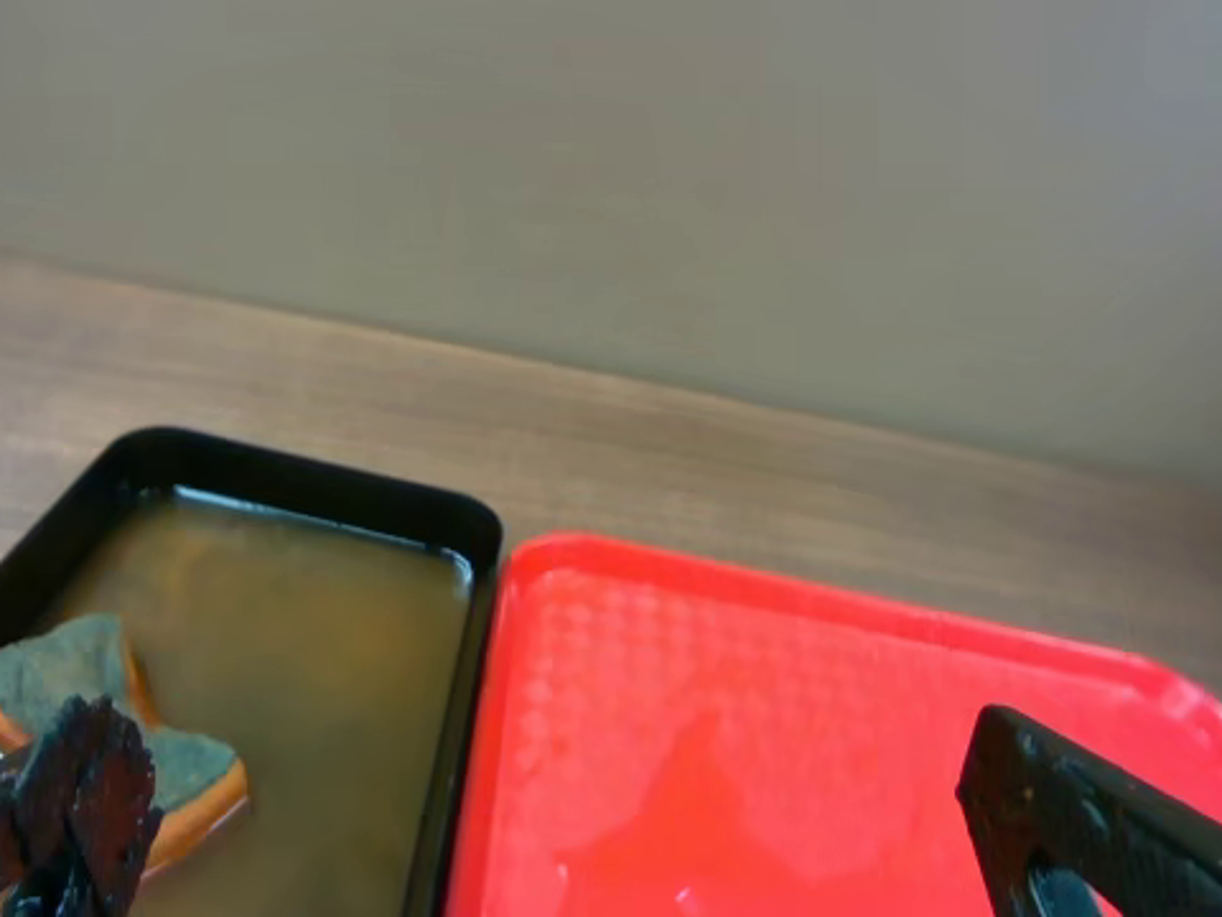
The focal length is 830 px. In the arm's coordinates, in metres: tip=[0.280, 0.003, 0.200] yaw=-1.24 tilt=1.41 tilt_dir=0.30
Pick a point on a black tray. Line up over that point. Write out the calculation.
Black tray: pixel (159, 459)
Going straight down, the gripper lands: below the image
Offset right in the image ≈ -0.152 m
Offset up in the image ≈ 0.259 m
Image right, in the arm's axes = (cos(yaw), sin(yaw)) = (cos(-1.24), sin(-1.24)) = (0.325, -0.946)
Image up, in the arm's axes = (-sin(yaw), cos(yaw)) = (0.946, 0.325)
Move = offset right × image right + offset up × image up = -0.152 × (0.325, -0.946) + 0.259 × (0.946, 0.325) = (0.196, 0.228) m
Target = tip + move = (0.280, 0.003) + (0.196, 0.228) = (0.476, 0.231) m
Distance to move = √(0.196² + 0.228²) = 0.301 m
Lined up before moving (within 0.02 m)? 0.301 ≥ 0.02, so no
